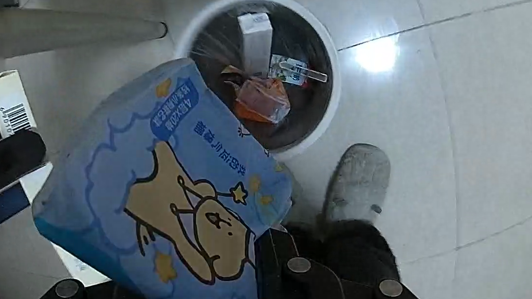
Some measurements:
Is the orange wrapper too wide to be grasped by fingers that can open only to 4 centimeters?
Yes.

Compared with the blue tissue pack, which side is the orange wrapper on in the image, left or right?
right

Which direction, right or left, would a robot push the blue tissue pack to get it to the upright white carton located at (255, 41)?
right

